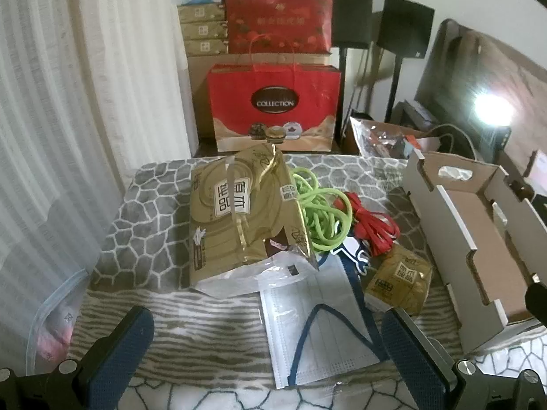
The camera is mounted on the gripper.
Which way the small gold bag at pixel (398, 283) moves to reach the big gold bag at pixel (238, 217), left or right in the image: left.
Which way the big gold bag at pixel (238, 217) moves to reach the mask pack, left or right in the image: right.
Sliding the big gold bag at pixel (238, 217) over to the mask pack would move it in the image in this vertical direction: down.
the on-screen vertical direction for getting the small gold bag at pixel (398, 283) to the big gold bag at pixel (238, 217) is up
